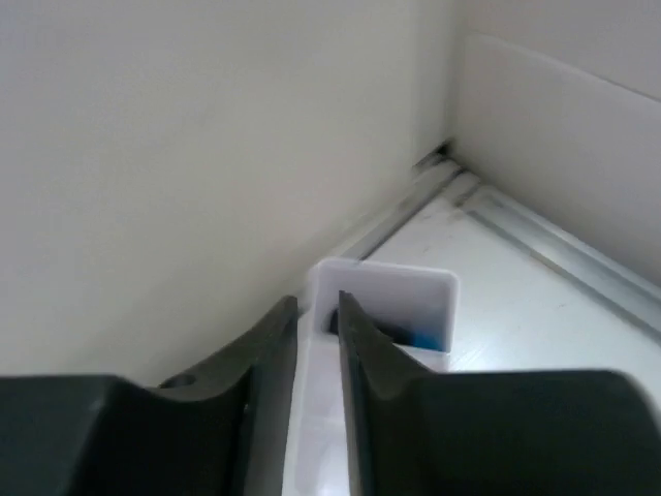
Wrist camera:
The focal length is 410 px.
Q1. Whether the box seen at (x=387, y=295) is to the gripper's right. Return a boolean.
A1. true

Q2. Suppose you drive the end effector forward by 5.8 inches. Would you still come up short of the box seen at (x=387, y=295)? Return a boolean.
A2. false

